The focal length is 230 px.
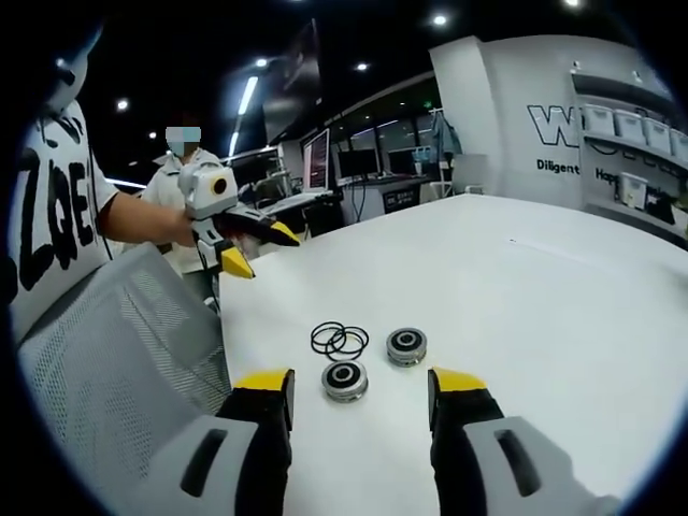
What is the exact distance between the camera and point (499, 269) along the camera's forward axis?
344 millimetres

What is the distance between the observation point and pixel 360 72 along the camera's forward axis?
2.82 m

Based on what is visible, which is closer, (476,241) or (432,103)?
(476,241)

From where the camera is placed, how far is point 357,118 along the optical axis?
4.07m

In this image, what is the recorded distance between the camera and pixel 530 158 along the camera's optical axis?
1.77 metres

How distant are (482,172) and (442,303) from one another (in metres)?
2.52

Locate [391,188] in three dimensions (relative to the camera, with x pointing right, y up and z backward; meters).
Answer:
(0.395, 0.769, -2.225)

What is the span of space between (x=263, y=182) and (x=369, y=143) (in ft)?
7.22

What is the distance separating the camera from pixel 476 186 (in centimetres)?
213.1

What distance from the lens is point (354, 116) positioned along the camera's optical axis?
13.366ft

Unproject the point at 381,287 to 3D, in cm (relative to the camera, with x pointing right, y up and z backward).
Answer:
(4.5, -3.9, -36.7)

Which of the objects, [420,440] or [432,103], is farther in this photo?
[432,103]

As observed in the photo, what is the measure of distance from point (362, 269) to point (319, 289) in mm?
98

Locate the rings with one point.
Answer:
[339,340]

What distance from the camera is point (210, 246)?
9.56 inches

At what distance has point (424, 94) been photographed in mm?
2832

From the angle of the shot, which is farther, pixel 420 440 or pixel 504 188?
pixel 504 188

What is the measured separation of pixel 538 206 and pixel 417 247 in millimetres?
688
